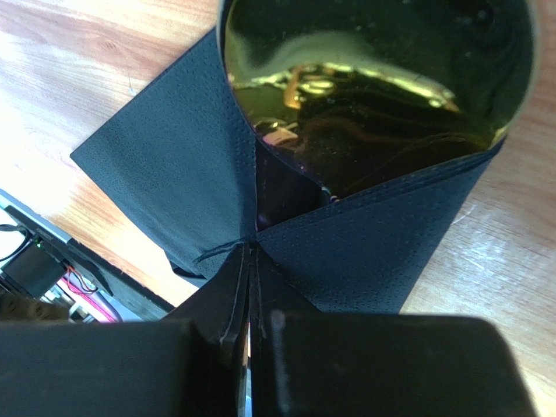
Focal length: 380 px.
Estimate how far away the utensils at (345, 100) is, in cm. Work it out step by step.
Real size ≈ 5.7 cm
Edges: (237, 100), (524, 100)
Size in the image = 524 - 237 = 287 px
Distance = focal length · real size / size in the image = 380 · 5.7 / 287 = 7.5 cm
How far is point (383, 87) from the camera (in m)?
0.07
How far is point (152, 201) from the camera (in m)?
0.18
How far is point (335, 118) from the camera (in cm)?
7.9
